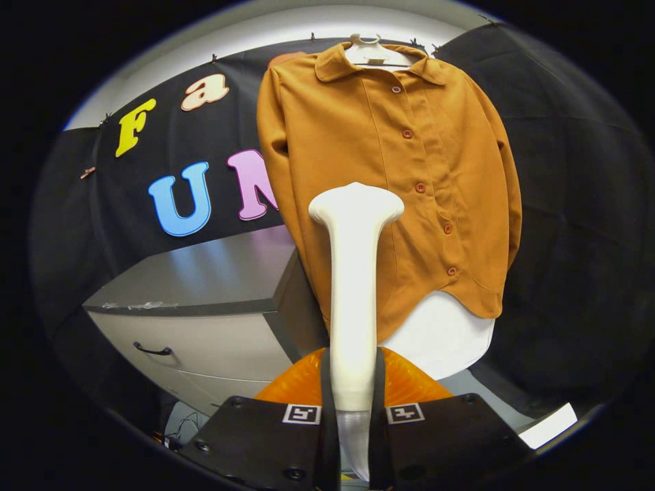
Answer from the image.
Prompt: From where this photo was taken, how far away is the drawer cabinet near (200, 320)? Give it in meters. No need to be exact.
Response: 0.22 m from the camera.

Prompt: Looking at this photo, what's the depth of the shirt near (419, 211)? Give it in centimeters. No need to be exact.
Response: The camera is 32 cm from the shirt near (419, 211).

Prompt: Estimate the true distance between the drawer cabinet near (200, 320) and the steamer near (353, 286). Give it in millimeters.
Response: roughly 196 mm

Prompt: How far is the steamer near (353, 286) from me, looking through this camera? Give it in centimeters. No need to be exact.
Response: Close to 14 cm.

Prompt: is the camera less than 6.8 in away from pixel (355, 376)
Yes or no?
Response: yes

